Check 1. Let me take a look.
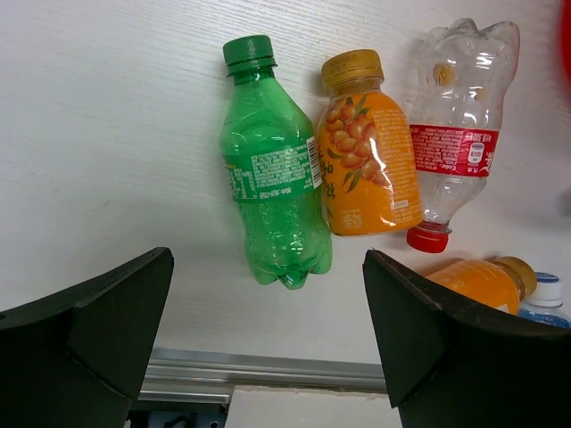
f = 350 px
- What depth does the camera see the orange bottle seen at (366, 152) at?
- Approximately 20.8 cm.
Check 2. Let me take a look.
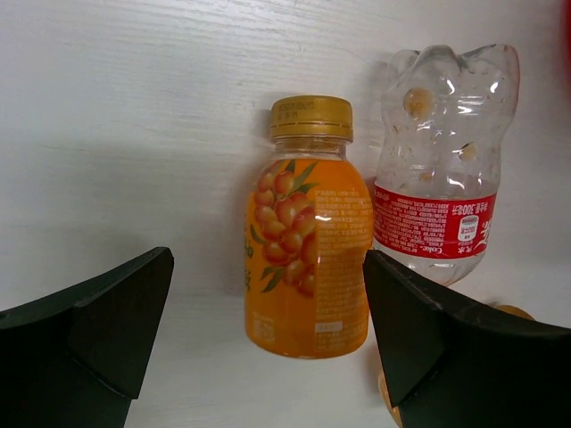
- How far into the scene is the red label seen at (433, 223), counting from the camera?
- Approximately 16.3 cm.
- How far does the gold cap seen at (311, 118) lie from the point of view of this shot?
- Approximately 14.9 cm.
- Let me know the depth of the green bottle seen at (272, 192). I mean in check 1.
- Approximately 20.8 cm.
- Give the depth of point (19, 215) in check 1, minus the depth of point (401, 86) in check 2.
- 8.0 cm.
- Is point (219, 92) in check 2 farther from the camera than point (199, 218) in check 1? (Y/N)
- N.
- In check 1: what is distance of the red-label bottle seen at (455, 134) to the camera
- Approximately 22.3 cm.
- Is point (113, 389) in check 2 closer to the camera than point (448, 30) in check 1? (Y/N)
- Y.
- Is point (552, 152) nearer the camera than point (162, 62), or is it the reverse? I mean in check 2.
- Point (162, 62).
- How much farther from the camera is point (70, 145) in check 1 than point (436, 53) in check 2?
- 8.6 cm.
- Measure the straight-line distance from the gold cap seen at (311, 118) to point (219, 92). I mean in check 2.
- Approximately 5.3 cm.
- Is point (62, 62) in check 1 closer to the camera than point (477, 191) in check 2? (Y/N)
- N.
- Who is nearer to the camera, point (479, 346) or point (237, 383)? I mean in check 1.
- Point (479, 346).
